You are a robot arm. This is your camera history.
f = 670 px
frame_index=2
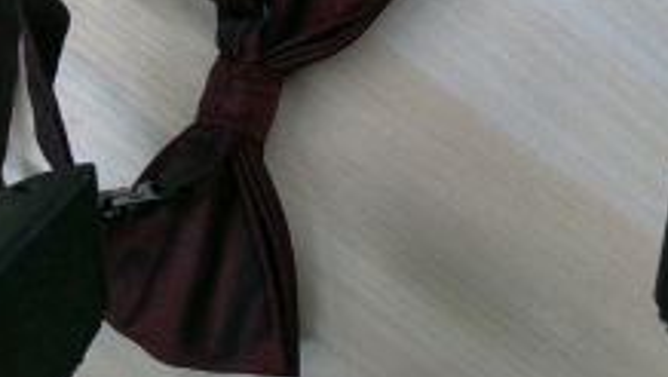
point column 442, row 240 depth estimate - 15.9 cm
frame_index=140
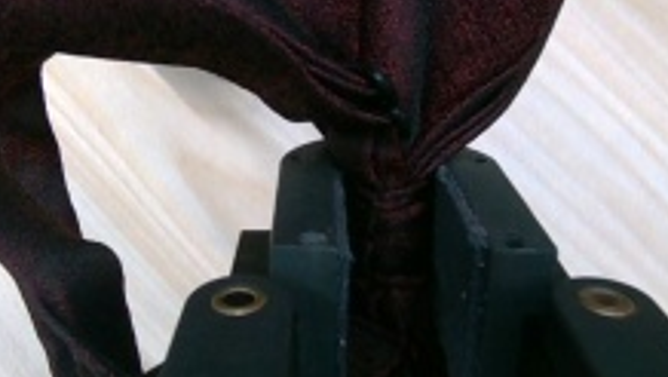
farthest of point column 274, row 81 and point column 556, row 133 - point column 556, row 133
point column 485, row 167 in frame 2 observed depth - 15.6 cm
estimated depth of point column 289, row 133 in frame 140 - 23.8 cm
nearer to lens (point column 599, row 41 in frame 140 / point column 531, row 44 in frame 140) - point column 531, row 44 in frame 140
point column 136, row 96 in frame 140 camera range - 23.3 cm
